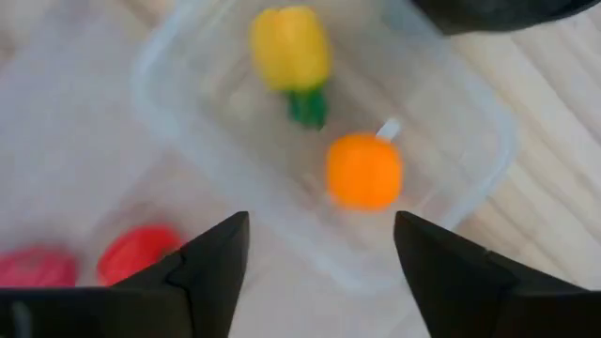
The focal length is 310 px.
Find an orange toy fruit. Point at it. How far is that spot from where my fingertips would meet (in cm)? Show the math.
Where the fingertips would meet: pixel (327, 223), depth ≈ 10.9 cm
Orange toy fruit: pixel (363, 162), depth ≈ 19.3 cm
Forward = object depth - fingertip depth = 19.3 - 10.9 = 8.4 cm
Right of the fingertips ≈ 3.1 cm
Down from the fingertips ≈ -2.4 cm
Distance = √(forward² + right² + down²) = √(8.4² + 3.1² + (-2.4)²) = 9.3 cm
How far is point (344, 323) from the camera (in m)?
0.26
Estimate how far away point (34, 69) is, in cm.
21.8
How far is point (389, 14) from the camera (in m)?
0.23
